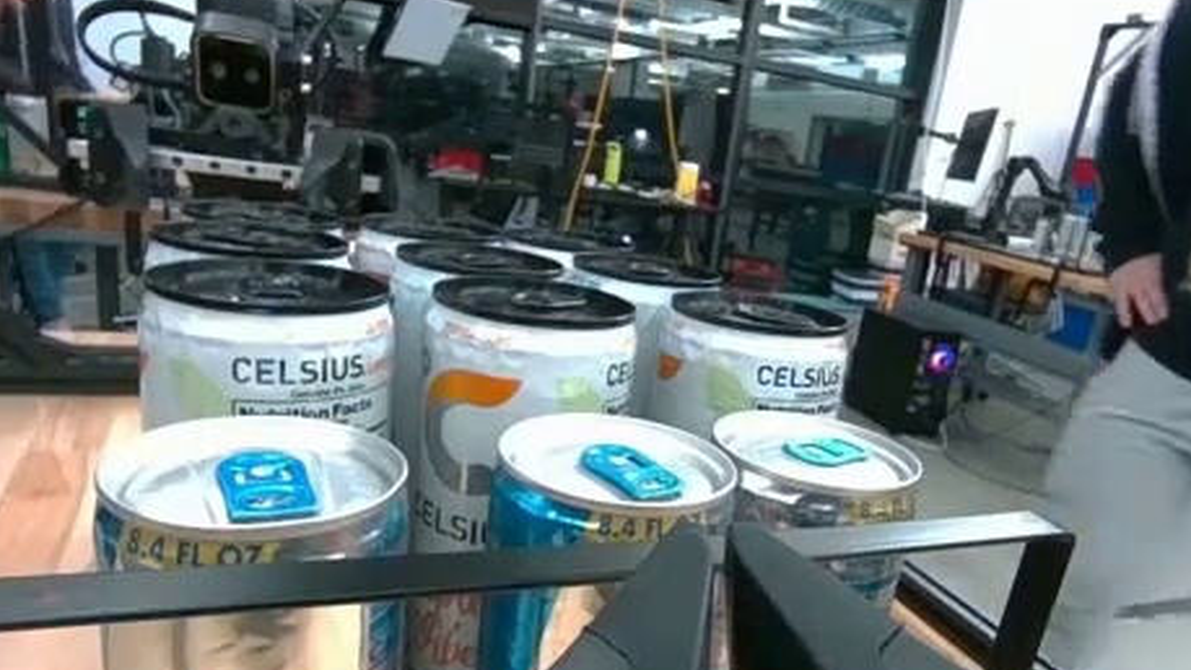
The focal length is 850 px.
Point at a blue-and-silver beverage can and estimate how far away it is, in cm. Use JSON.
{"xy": [250, 489], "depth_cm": 15.4}
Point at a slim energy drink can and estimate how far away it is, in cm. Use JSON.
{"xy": [528, 338], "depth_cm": 20.2}
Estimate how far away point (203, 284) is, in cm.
19.3
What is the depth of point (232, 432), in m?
0.172
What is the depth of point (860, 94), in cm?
441.1
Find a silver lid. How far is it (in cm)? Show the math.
Position in the image: (543, 442)
Opposite edges: (498, 448), (735, 479)
Size in pixels = sqrt((735 - 498)**2 + (479 - 448)**2) = 239 px
Physical size ~ 5.3 cm
Depth = focal length * physical size / size in pixels = 850 * 5.3 / 239 = 18.8 cm
